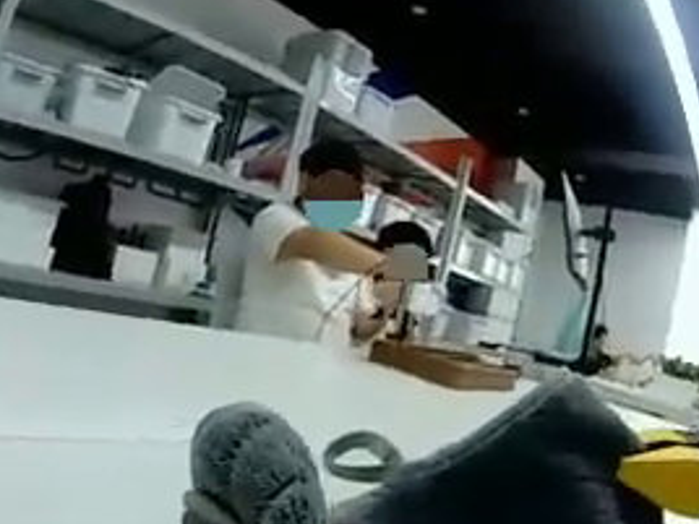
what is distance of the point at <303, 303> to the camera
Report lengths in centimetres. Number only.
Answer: 151
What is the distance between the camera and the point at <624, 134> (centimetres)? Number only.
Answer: 444
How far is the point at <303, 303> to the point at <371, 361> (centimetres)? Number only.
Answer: 31
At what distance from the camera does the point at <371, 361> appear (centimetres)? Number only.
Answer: 128
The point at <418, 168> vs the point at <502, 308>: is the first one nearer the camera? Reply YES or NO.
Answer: YES
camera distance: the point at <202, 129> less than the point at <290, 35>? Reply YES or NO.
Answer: YES
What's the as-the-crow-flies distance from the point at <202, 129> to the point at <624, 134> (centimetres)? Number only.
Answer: 384
